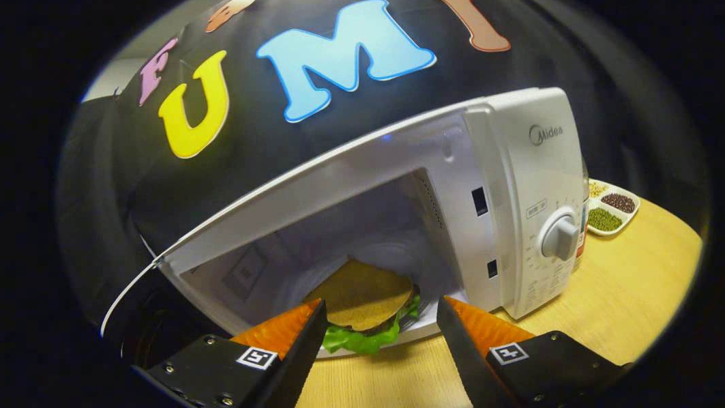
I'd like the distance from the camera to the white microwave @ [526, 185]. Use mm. 100 mm
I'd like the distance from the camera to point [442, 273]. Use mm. 236 mm
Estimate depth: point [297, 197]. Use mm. 127 mm
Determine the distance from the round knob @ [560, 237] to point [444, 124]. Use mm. 117 mm
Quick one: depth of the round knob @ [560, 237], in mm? 106 mm
